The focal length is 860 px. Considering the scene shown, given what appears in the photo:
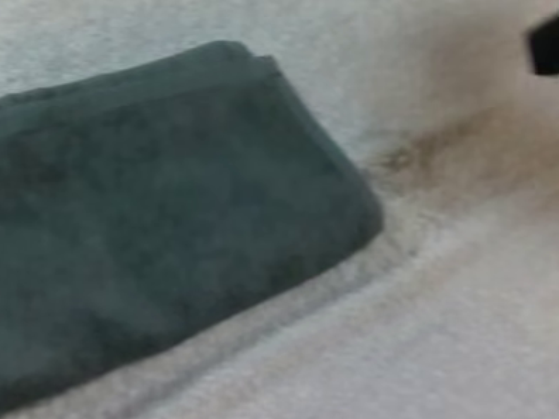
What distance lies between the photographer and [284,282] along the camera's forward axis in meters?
0.429

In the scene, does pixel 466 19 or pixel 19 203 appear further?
pixel 466 19

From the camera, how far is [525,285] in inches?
19.32

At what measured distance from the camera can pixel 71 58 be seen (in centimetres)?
41.5

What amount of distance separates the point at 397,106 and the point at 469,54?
0.072m

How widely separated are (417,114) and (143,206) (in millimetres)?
186

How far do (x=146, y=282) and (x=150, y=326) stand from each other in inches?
0.78

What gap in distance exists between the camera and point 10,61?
1.318 feet

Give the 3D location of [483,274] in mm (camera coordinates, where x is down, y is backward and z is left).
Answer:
(35, -469, -111)

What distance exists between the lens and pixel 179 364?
0.375m

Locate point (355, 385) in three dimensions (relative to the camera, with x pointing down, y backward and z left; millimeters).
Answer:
(83, -406, -35)

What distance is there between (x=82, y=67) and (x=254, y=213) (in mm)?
110

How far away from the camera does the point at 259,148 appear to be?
1.431ft

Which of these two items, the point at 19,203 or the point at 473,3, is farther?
the point at 473,3

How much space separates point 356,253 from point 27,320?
0.176 m

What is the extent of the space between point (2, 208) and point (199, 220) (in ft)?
0.293

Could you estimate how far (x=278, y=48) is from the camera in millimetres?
474

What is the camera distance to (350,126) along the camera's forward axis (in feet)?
1.570

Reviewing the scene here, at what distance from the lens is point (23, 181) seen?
0.389 m

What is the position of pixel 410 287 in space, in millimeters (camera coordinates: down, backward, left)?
(40, -446, -68)

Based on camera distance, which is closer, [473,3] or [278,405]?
[278,405]
